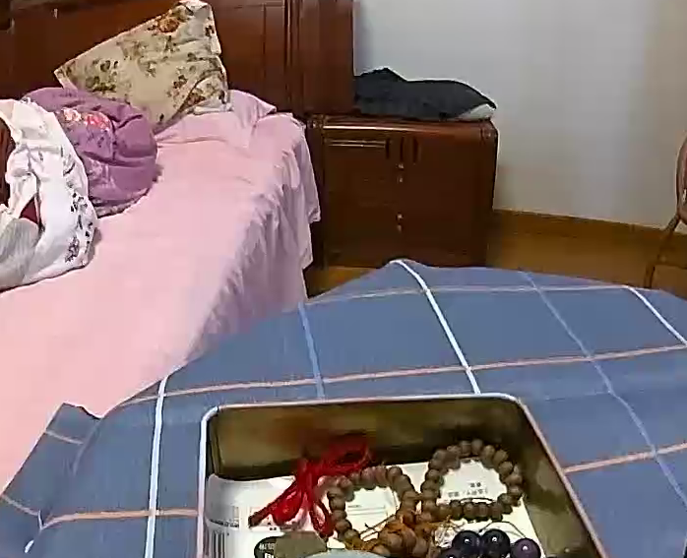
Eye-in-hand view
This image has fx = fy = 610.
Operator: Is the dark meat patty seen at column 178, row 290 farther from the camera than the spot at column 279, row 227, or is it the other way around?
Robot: not in the image
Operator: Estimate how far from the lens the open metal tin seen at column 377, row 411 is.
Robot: 280mm
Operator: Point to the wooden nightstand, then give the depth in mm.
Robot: column 402, row 183, 1744mm
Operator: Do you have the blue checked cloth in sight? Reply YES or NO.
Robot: YES
